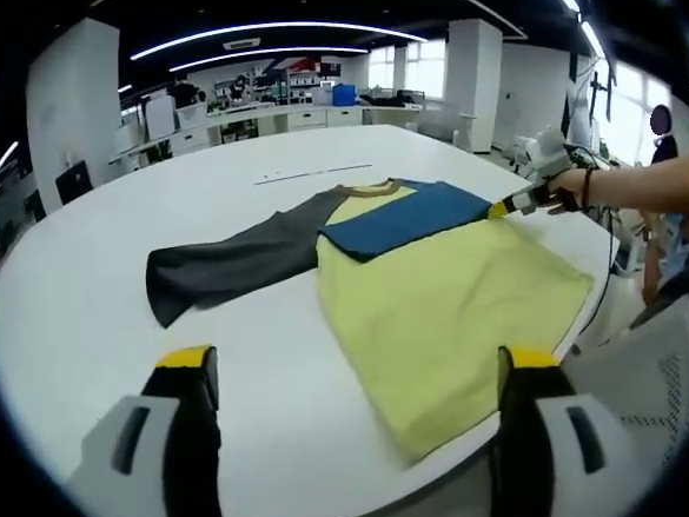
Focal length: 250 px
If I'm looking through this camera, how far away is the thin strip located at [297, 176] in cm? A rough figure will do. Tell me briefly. I'd estimate 54 cm.
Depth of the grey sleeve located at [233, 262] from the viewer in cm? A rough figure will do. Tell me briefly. Roughly 29 cm from the viewpoint.
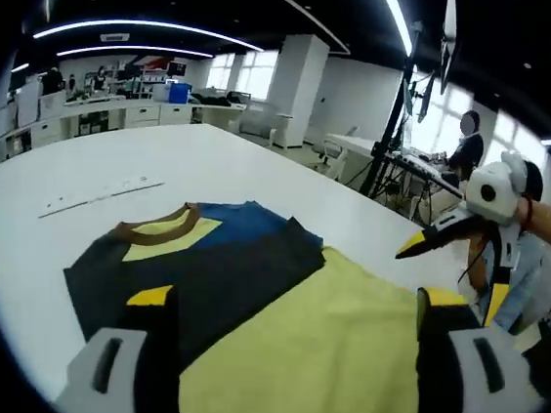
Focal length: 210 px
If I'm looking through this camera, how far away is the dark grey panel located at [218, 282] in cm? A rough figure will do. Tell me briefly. I'd estimate 21 cm.
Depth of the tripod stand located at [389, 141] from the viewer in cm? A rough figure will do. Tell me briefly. Roughly 67 cm from the viewpoint.
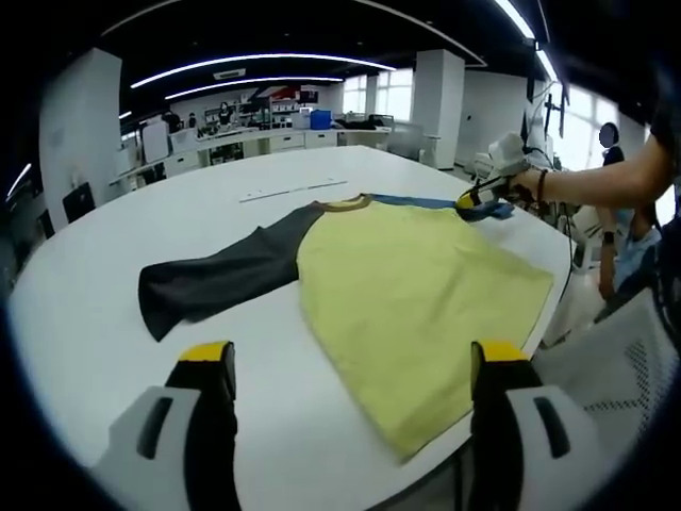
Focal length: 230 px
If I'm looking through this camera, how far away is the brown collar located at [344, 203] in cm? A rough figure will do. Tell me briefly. I'd estimate 46 cm.
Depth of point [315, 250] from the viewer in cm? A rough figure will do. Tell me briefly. Roughly 33 cm from the viewpoint.
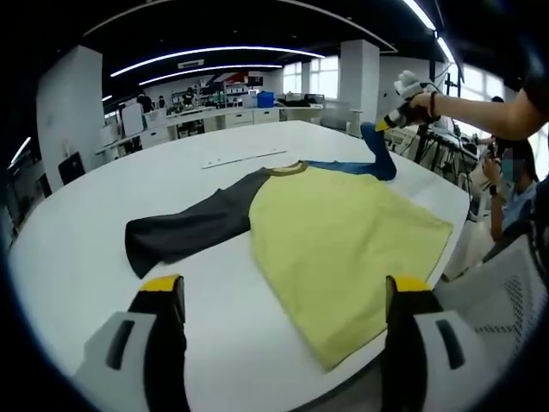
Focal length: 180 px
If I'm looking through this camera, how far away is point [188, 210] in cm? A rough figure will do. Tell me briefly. I'd estimate 33 cm.
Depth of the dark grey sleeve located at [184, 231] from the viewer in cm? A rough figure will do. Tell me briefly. Roughly 28 cm from the viewpoint.
